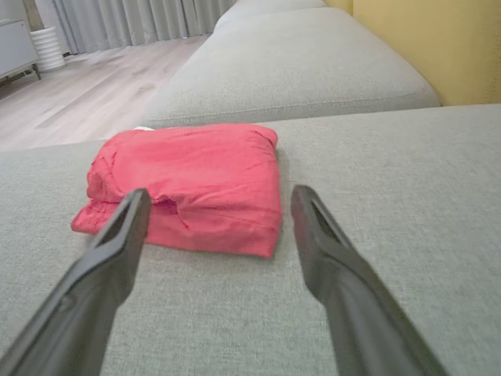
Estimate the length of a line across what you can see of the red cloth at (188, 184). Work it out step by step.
Real size ≈ 14.7 cm
Endpoints: (88, 174), (279, 193)
Size in pixels = √((279 - 88)² + (193 - 174)²) = 192 px
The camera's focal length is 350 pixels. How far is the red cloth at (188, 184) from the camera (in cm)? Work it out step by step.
Distance = focal length × real size / size in pixels = 350 × 14.7 / 192 = 26.8 cm
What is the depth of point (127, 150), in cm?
30.3
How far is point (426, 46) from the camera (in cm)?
67.5
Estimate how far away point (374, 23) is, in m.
1.076
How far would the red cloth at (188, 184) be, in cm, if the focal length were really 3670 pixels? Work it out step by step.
Distance = focal length × real size / size in pixels = 3670 × 14.7 / 192 = 281.0 cm
